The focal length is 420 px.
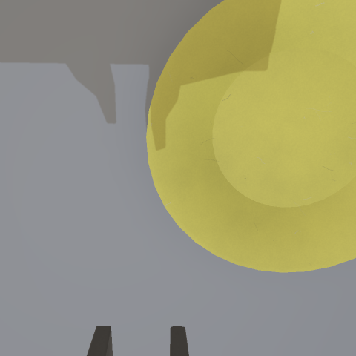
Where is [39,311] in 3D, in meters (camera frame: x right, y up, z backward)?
(-0.090, -0.087, -0.274)

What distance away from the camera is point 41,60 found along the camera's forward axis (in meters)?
0.213

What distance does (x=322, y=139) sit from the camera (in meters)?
0.226

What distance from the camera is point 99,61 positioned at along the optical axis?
0.699 feet

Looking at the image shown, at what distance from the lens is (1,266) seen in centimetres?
26.0

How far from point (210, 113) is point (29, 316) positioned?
17.6 centimetres

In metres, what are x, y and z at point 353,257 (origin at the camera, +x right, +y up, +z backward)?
(0.098, -0.044, -0.238)

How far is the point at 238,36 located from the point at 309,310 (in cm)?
17.9

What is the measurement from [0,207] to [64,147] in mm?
55

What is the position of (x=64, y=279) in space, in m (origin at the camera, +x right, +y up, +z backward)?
(-0.071, -0.064, -0.264)

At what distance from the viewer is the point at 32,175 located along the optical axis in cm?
23.7

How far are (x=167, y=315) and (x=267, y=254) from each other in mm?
82

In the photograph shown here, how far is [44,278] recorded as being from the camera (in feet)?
0.865

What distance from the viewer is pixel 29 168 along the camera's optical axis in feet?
0.772

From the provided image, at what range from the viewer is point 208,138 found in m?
0.224

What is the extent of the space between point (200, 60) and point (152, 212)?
0.092 metres

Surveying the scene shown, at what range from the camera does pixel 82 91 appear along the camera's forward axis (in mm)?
219
